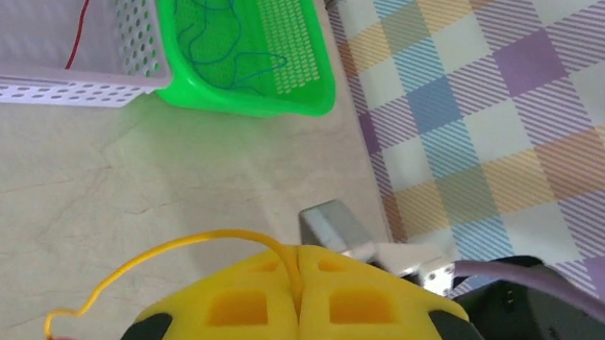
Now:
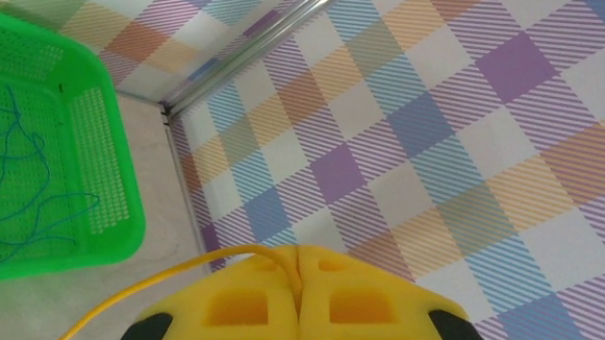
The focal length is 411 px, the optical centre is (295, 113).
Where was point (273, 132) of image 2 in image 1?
[448, 18]
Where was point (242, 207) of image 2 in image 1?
[404, 96]
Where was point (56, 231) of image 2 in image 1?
[249, 84]
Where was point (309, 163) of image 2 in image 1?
[492, 51]
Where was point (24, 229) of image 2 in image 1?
[225, 77]
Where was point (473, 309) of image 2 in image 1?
out of view
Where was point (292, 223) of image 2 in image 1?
[464, 115]
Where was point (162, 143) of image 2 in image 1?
[325, 24]
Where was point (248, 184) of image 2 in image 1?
[413, 73]
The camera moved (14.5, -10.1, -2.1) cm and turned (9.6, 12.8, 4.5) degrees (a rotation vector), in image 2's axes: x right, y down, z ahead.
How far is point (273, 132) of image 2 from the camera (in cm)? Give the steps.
Match in image 1: (448, 18)
Lens distortion: small
Without the rotation = (448, 18) rotated by (-9.6, -12.8, -4.5) degrees = (343, 84)
Parallax in x = 343 - 273 = 70 px
Pixels from centre = 343 - 295 = 48 px
Depth = (focal length * move right - pixels from centre * move ahead) / parallax = (411 * 14.5 - 48 * (-2.1)) / 70 = (5959.5 - (-100.8)) / 70 = 6060.3 / 70 = 86.6 cm
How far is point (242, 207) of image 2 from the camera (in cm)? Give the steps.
Match in image 1: (404, 96)
Lens distortion: small
Without the rotation = (404, 96) rotated by (-9.6, -12.8, -4.5) degrees = (311, 160)
Parallax in x = 311 - 242 = 69 px
Pixels from centre = 311 - 295 = 16 px
Depth = (focal length * move right - pixels from centre * move ahead) / parallax = (411 * 14.5 - 16 * (-2.1)) / 69 = (5959.5 - (-33.6)) / 69 = 5993.1 / 69 = 86.9 cm
